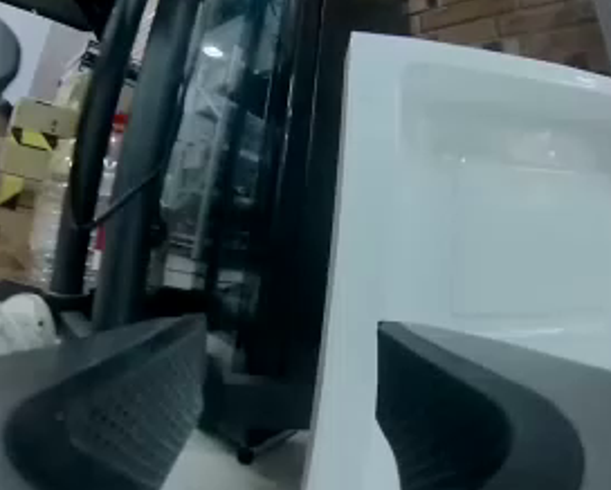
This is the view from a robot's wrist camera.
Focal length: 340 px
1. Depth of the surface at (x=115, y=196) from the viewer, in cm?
30.6 cm
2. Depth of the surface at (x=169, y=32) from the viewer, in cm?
29.7 cm
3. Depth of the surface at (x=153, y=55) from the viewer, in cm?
29.5 cm
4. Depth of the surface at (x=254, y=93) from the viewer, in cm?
41.3 cm
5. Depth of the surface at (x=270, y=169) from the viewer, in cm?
38.4 cm
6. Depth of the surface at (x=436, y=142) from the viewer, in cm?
17.1 cm
